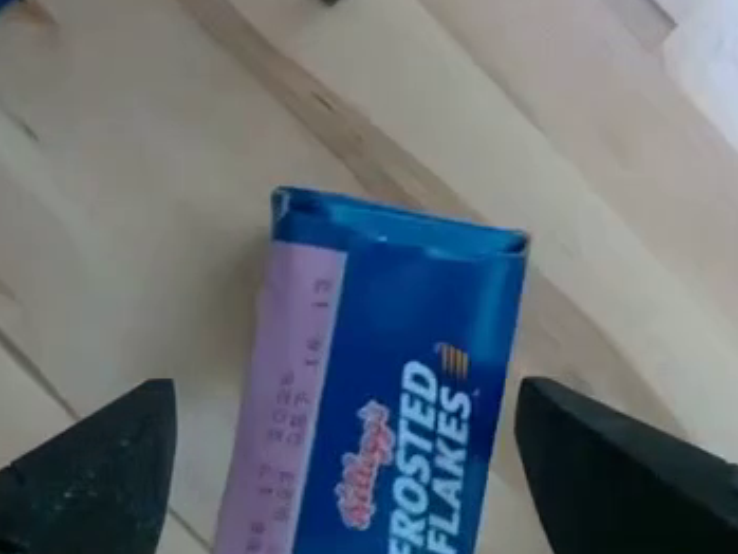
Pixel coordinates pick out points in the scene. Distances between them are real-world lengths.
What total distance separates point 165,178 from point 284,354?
13.5 centimetres

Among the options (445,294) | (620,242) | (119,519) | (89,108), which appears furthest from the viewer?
(620,242)

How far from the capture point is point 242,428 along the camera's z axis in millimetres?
103

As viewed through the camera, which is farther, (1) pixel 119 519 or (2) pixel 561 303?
(2) pixel 561 303

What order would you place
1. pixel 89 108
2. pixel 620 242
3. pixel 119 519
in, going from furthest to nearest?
pixel 620 242
pixel 89 108
pixel 119 519

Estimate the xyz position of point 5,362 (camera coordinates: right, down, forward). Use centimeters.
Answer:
(-11.9, 2.8, 21.3)

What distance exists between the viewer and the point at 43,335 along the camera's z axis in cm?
21.4

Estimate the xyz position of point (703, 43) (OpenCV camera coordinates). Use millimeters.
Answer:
(108, -76, 236)

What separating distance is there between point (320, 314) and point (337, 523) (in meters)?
0.03

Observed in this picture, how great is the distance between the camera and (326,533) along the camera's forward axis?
0.10 m

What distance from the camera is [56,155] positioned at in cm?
21.3

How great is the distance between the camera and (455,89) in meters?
0.23

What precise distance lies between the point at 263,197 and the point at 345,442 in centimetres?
13.4

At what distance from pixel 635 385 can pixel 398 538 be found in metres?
0.16

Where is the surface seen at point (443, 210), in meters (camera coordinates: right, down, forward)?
(0.023, -0.022, 0.228)

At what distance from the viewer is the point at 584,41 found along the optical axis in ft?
0.76

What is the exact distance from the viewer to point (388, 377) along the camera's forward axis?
101 millimetres

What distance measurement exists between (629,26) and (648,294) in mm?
88

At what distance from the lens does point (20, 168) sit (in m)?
0.21

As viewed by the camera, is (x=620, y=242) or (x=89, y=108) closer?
(x=89, y=108)

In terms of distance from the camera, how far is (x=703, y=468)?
0.256 feet

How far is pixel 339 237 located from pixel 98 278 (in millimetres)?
143

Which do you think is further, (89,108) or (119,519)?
(89,108)
